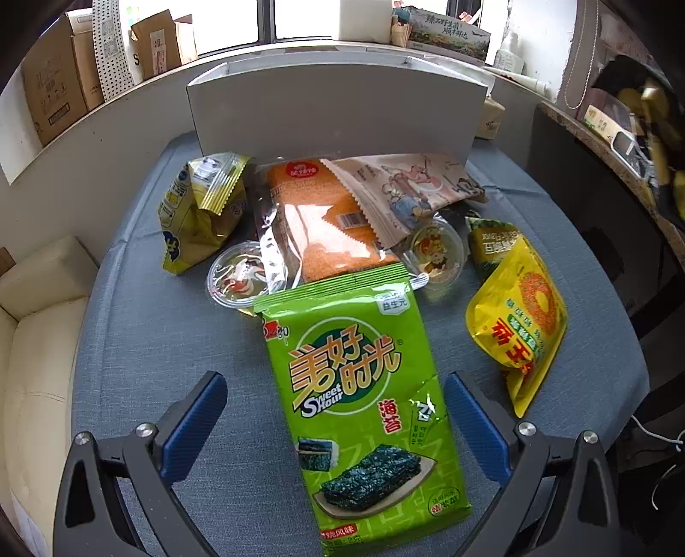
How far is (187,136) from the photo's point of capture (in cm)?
34.8

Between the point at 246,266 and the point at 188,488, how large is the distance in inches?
5.45

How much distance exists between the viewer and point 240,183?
17.3 centimetres

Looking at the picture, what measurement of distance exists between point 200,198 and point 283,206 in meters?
0.06

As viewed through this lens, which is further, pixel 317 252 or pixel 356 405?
pixel 317 252

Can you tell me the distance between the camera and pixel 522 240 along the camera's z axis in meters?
0.17

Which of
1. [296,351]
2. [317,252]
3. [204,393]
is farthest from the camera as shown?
[317,252]

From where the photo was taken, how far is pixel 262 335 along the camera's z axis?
157 mm

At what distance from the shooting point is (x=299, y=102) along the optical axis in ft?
0.58

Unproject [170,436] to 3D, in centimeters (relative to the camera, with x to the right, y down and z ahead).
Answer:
(-5.3, 4.4, 6.2)

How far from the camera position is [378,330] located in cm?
11.6

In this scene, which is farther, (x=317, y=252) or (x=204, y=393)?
(x=317, y=252)

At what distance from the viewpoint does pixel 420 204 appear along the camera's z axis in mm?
158

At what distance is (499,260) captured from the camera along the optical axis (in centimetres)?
17.0

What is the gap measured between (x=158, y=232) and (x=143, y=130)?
0.34m

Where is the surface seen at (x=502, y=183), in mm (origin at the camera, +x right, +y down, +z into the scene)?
(215, -148, 272)

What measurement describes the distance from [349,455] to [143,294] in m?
0.19

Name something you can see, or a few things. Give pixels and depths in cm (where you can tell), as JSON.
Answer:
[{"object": "green seaweed packet", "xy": [355, 393], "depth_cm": 10.7}, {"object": "beige packet", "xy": [407, 188], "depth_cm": 16.2}, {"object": "yellow pouch", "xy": [522, 317], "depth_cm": 13.5}, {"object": "orange packet", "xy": [317, 214], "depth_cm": 16.0}, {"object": "yellow-green bag", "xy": [197, 210]}]
